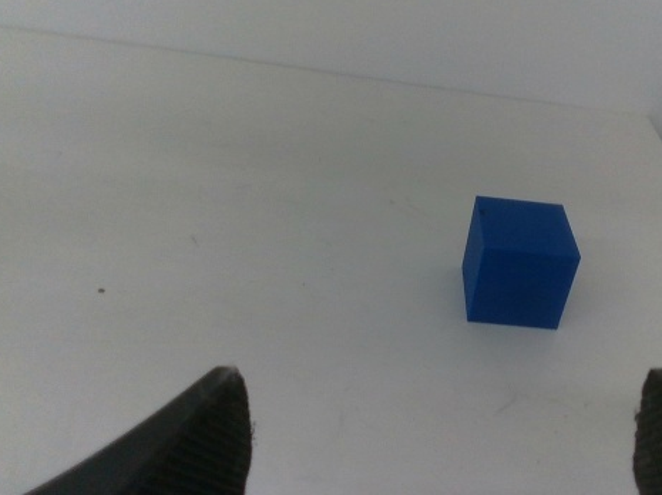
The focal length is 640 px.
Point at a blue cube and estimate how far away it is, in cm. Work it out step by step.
Location: (521, 255)
Endpoints: (514, 325), (527, 202)
Apparent size = sqrt((527 - 514)^2 + (325 - 202)^2) = 124 px
Real size: about 7.0 cm
Depth = focal length * real size / apparent size = 640 * 7.0 / 124 = 36.1 cm
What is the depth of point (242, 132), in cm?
50.3
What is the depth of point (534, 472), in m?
0.286
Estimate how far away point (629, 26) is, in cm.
59.2
